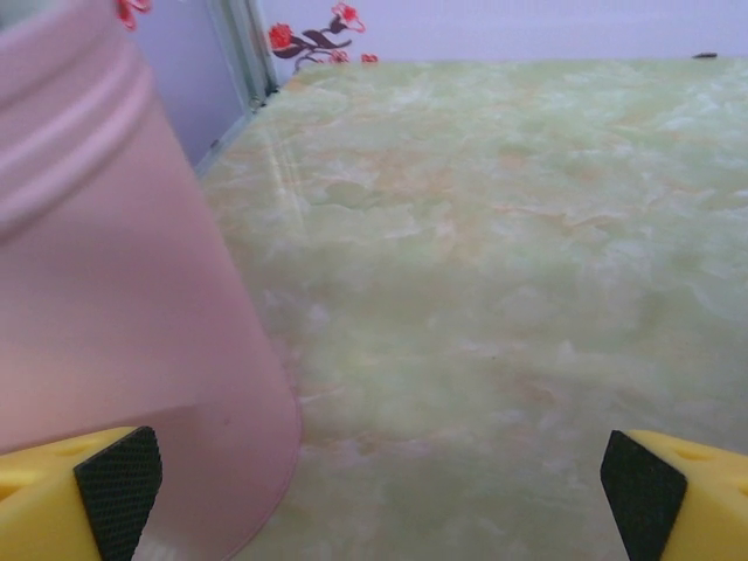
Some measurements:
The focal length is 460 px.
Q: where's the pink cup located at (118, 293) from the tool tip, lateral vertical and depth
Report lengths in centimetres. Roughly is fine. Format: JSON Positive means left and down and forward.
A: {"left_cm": 5, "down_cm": -3, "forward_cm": 0}
